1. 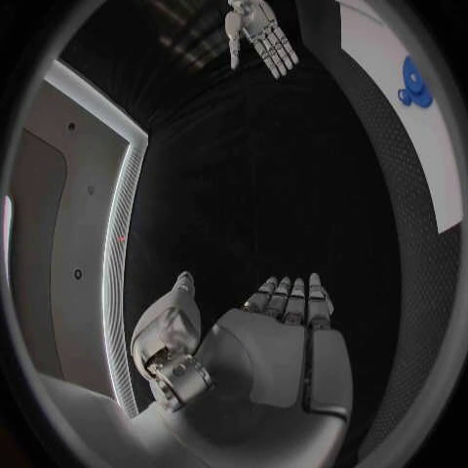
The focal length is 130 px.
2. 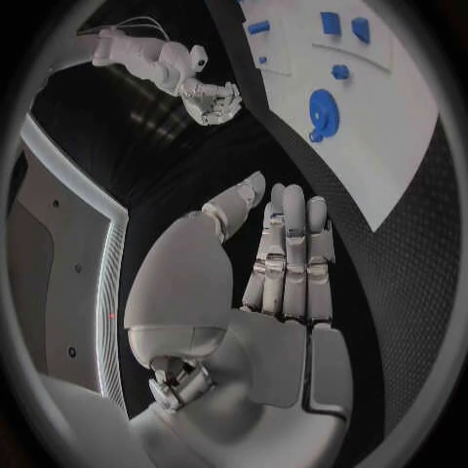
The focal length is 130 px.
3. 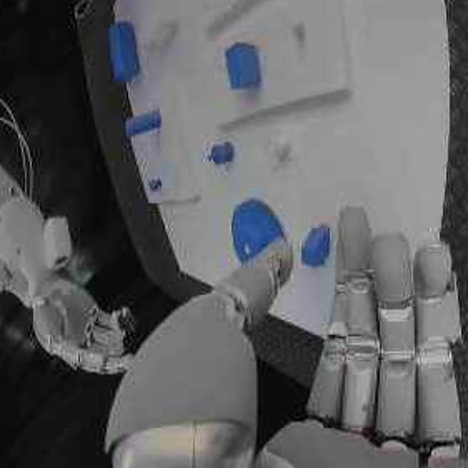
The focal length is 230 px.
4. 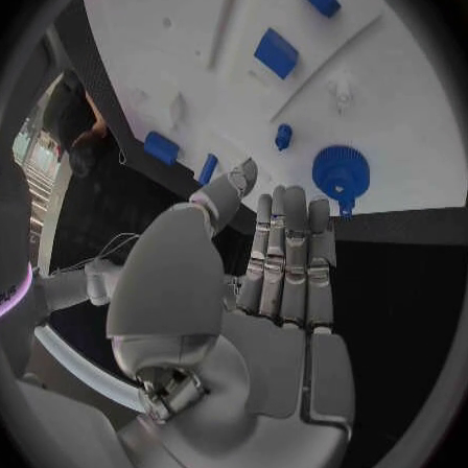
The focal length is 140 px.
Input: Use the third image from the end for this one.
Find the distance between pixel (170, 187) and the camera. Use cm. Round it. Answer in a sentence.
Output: Seen from the camera, pixel (170, 187) lies at a depth of 110cm.
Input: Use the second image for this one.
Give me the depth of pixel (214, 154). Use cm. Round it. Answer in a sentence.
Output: Looking through the camera, pixel (214, 154) is about 100cm away.
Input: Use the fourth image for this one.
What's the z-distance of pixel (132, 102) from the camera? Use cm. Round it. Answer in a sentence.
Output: By my estimate, pixel (132, 102) is 12cm from the camera.
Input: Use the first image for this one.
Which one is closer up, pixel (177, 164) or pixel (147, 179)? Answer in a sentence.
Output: Between pixel (177, 164) and pixel (147, 179), the lens is nearest to pixel (177, 164).
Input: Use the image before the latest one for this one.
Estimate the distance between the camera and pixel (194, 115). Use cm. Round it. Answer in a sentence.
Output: Seen from the camera, pixel (194, 115) lies at a depth of 22cm.
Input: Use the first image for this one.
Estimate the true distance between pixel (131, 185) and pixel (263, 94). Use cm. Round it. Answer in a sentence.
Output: A string stretched from pixel (131, 185) to pixel (263, 94) would measure 133cm.
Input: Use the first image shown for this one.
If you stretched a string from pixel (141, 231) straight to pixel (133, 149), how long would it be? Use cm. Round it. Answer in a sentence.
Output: The distance of pixel (141, 231) from pixel (133, 149) is about 76cm.
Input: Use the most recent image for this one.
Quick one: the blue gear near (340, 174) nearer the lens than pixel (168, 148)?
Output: yes
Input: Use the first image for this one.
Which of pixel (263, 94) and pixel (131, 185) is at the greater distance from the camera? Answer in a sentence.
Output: Given pixel (263, 94) and pixel (131, 185), the farther one from the lens is pixel (131, 185).
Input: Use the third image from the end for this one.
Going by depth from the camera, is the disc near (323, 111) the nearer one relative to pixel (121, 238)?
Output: yes
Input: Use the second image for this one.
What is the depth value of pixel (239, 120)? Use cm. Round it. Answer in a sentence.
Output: Measured from the camera, pixel (239, 120) is 99cm away.
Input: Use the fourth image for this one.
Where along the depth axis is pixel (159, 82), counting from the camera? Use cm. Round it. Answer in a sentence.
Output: The photo places pixel (159, 82) at a depth of 11cm.
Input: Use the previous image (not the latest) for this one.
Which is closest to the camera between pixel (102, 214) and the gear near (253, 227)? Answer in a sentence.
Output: Of the gear near (253, 227) and pixel (102, 214), the one nearer the lens is the gear near (253, 227).
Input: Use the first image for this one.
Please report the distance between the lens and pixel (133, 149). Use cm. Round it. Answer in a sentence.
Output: The z-distance from the camera to pixel (133, 149) is 104cm.
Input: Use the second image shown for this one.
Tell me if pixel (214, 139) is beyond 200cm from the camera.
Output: no
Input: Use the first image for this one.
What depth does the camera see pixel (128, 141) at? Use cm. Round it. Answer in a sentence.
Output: The camera depth at pixel (128, 141) is 101cm.
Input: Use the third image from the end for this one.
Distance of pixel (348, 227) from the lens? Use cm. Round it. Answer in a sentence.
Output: Looking through the camera, pixel (348, 227) is about 20cm away.
